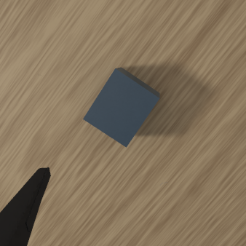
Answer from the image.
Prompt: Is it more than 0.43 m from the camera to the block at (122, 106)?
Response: no

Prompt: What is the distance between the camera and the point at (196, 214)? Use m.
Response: 0.256 m

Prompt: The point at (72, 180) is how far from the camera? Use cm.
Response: 26.2 cm

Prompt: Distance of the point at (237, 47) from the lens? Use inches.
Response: 9.1 in

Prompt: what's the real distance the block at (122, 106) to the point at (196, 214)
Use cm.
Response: 10.5 cm

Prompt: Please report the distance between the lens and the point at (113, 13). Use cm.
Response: 23.7 cm

